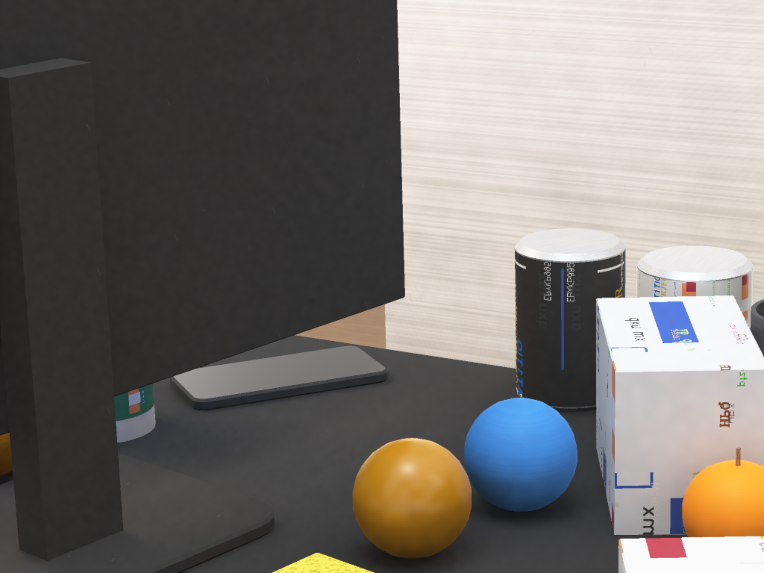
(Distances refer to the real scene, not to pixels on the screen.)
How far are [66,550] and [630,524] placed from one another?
319 mm

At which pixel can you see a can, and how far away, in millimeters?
[562,312], 1333 millimeters

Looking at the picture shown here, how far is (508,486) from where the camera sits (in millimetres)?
1162

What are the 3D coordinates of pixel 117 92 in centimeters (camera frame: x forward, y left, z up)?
(113.4, 14.8, 10.9)

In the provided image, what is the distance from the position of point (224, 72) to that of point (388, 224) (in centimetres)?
18.4

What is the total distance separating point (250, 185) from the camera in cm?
122.4

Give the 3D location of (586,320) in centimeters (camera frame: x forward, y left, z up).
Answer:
(133.5, -13.5, -2.2)

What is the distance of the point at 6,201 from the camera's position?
1.07 m

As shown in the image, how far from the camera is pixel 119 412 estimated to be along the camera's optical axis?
132.0 centimetres

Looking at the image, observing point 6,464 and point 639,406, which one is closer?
point 639,406

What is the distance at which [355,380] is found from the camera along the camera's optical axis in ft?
4.65

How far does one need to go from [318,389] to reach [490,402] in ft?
0.40

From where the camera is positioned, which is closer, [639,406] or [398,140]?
[639,406]

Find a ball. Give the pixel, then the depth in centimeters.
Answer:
(520,454), 115.6 centimeters

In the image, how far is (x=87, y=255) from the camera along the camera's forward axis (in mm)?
1103

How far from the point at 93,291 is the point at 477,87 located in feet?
2.40

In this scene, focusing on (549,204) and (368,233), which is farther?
(549,204)

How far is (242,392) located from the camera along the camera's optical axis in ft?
4.55

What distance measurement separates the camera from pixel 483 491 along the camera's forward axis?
3.858 feet
